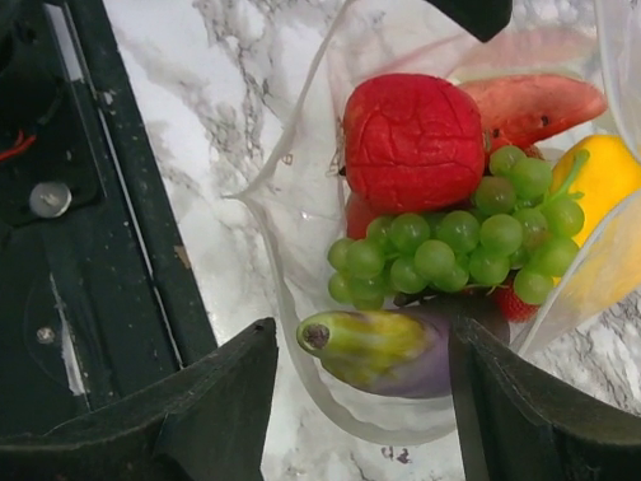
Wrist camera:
Prompt: Compute the depth of the food at (x=412, y=127) in camera coordinates. Measure in m.
Response: Approximately 0.208 m.

Prompt: How wide does the food at (x=412, y=127) measure, in m?
Response: Approximately 0.061 m.

